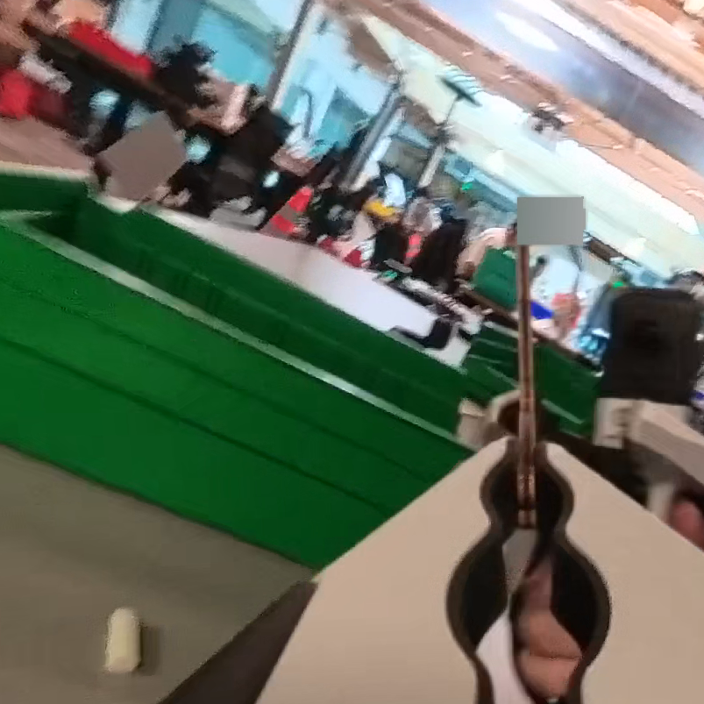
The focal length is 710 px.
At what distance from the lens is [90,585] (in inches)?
11.89

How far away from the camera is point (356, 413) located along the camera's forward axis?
1.157ft

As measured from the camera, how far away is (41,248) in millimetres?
353

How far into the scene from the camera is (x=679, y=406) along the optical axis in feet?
0.95

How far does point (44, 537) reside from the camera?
321 millimetres

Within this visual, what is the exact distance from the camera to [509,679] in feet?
1.12

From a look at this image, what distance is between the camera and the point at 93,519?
35.1cm
